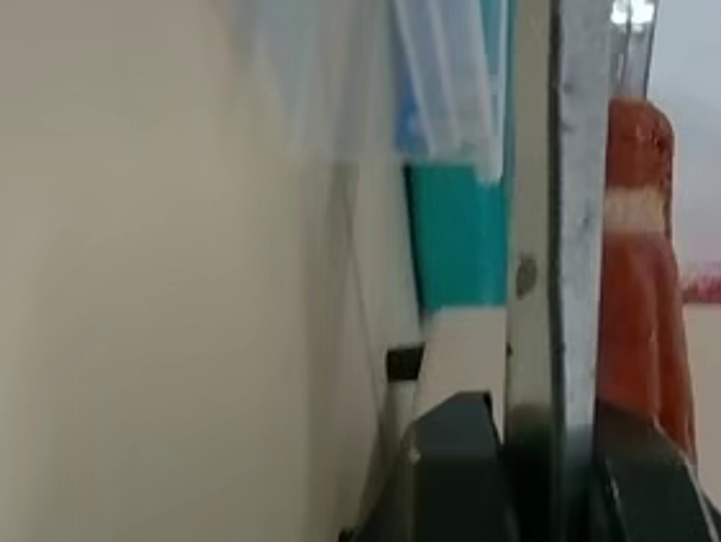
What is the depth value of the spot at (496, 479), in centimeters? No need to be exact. Roughly 7 cm.
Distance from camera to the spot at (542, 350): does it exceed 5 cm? yes
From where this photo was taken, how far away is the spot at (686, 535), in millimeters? 67 mm or so.
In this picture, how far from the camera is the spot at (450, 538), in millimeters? Estimated at 66 mm.
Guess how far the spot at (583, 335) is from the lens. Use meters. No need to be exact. Its depth is about 0.07 m.
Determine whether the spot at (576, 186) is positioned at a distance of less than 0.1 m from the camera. yes
